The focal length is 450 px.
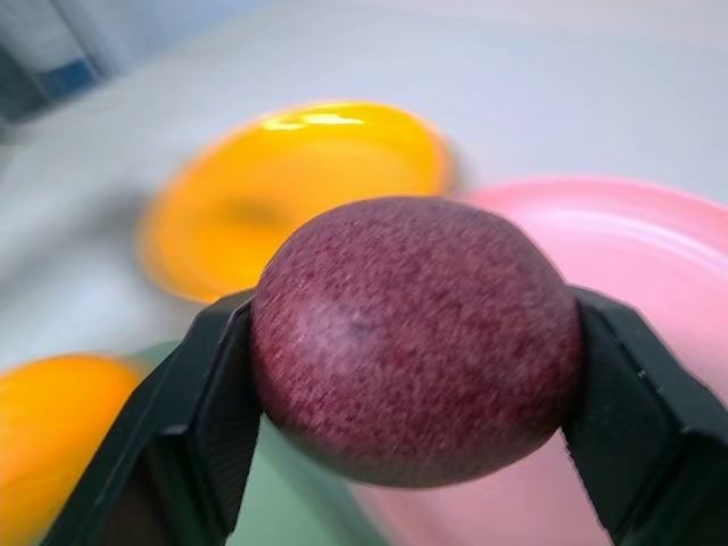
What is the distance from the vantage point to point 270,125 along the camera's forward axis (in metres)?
0.361

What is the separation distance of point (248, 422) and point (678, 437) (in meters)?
0.065

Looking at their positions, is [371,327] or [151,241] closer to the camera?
[371,327]

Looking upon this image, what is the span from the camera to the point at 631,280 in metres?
0.194

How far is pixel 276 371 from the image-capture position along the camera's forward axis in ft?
0.244

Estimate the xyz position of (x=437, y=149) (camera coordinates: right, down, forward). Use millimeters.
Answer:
(50, -78, 284)

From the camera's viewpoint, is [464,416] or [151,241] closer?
[464,416]

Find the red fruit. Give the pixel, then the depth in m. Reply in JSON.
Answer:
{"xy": [415, 334], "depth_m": 0.068}

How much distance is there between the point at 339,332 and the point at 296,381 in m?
0.011

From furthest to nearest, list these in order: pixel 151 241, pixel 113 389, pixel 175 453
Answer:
pixel 151 241 > pixel 113 389 > pixel 175 453

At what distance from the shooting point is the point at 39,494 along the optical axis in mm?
163

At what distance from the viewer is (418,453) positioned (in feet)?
0.227

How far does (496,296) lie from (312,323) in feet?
0.098

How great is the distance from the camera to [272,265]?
0.278ft

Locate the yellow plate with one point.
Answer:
(303, 188)

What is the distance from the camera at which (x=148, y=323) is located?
0.256 metres

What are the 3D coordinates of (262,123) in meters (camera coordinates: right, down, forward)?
(-0.078, -0.120, 0.363)

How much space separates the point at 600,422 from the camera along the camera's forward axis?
73 mm

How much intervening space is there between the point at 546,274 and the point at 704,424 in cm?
3.1
